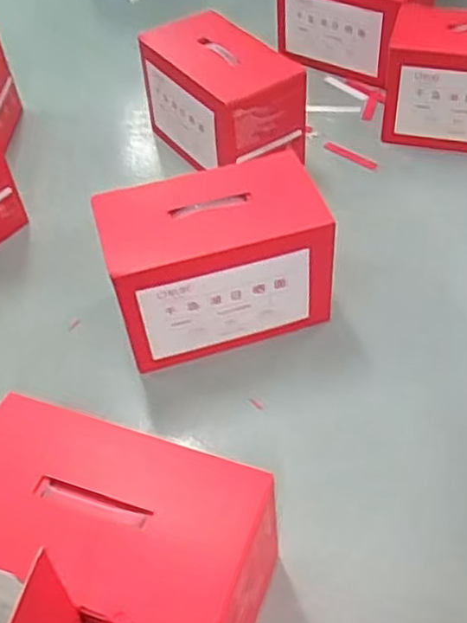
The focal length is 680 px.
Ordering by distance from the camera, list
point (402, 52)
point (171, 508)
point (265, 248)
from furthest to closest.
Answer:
point (402, 52) → point (265, 248) → point (171, 508)

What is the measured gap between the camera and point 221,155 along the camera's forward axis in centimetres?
126.7

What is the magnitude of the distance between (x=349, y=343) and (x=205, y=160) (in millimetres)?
501

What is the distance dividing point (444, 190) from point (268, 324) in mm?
496

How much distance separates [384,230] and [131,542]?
0.75 metres

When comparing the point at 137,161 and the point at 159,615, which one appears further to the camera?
the point at 137,161

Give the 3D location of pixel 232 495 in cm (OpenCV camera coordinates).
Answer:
(-0.1, 17.4, 64.6)

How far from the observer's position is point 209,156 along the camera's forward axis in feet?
4.26

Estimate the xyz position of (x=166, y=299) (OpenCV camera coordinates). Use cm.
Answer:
(-9.0, -1.6, 91.7)

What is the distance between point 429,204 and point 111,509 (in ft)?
2.82

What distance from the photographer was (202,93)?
1218mm

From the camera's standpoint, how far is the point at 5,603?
0.62 meters

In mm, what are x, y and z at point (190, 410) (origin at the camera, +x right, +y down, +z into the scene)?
(-61, 144, 992)

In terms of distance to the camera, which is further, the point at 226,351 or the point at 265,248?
the point at 226,351

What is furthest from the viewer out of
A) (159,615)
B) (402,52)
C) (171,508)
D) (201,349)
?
(402,52)

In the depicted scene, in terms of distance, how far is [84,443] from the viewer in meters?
0.69

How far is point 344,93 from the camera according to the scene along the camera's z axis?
1569 mm

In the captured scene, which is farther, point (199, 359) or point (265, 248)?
point (199, 359)

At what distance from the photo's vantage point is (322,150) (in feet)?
4.55

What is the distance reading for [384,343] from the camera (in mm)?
1050

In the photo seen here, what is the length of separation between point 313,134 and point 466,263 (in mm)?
486

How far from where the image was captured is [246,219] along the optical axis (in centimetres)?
92.4

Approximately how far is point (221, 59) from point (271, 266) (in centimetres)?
54.1
